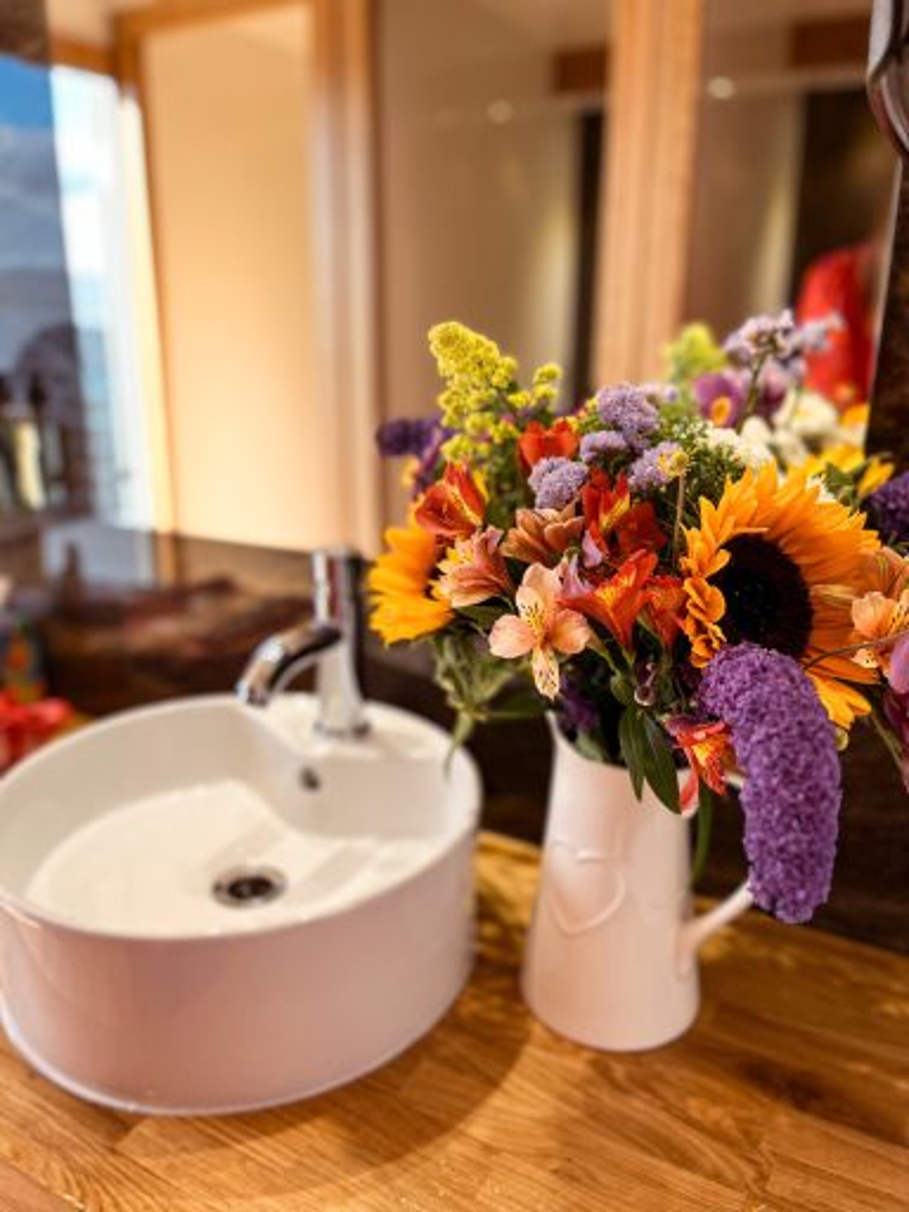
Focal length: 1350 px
- Let's figure out how wide the white ceramic pitcher near (614, 912) is.
A. 33cm
B. 16cm
C. 71cm
- B. 16cm
- How long is the purple flower near (779, 775) physically?
A. 14cm
B. 8cm
- A. 14cm
- Looking at the pink lily flower near (540, 628), how wide is it?
A. 6cm
B. 3cm
C. 1cm
- A. 6cm
- Check whether the width of the sunflower near (779, 581) is under 10cm.
A. Yes
B. No
- B. No
- What's the camera depth reading for the white ceramic pitcher near (614, 912)?
A. 211cm
B. 97cm
C. 44cm
- B. 97cm
- narrower than 10cm, the purple flower near (779, 775)?
A. No
B. Yes
- B. Yes
